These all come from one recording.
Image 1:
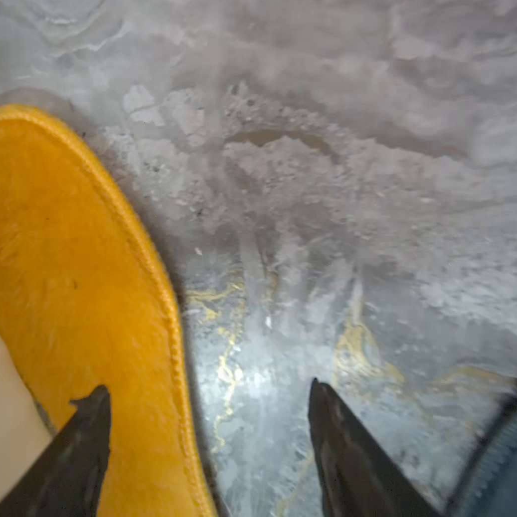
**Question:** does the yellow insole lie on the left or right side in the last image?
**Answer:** Left

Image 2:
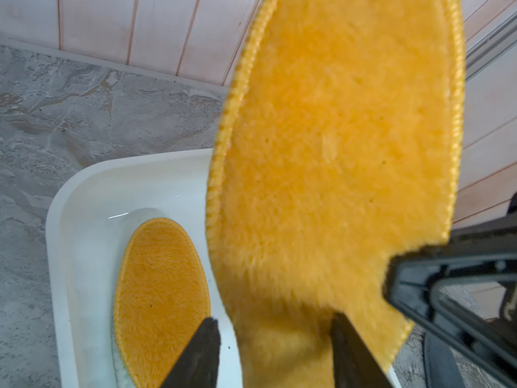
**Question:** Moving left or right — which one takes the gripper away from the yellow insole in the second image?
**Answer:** Right

